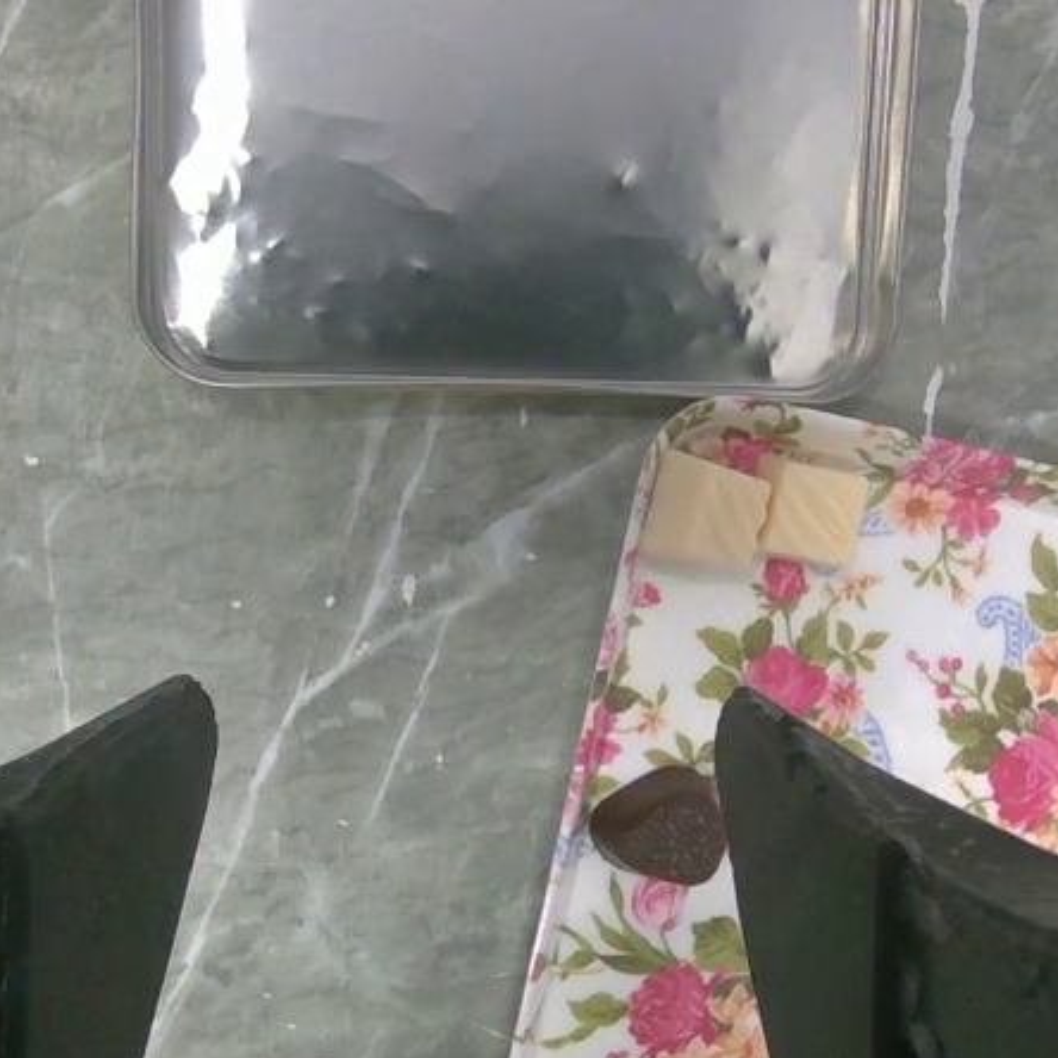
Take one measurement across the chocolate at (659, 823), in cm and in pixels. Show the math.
Real size ≈ 2.9 cm
Endpoints: (647, 876), (674, 765)
Apparent size = √((674 − 647)² + (876 − 765)²) = 114 px
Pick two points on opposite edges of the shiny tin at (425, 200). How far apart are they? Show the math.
Real size ≈ 19.2 cm
Endpoints: (137, 200), (901, 200)
Apparent size = 901 − 137 = 764 px
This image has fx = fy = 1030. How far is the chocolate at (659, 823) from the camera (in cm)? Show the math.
Depth = focal length × real size ÷ apparent size = 1030 × 2.9 ÷ 114 = 26.2 cm
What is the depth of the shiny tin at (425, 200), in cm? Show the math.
Depth = focal length × real size ÷ apparent size = 1030 × 19.2 ÷ 764 = 25.9 cm
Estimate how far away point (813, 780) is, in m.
0.104
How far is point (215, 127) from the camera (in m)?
0.242
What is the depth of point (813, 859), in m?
0.102
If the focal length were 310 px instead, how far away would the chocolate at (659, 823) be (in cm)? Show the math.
Depth = focal length × real size ÷ apparent size = 310 × 2.9 ÷ 114 = 7.9 cm
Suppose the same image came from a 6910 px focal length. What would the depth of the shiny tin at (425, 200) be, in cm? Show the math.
Depth = focal length × real size ÷ apparent size = 6910 × 19.2 ÷ 764 = 173.7 cm
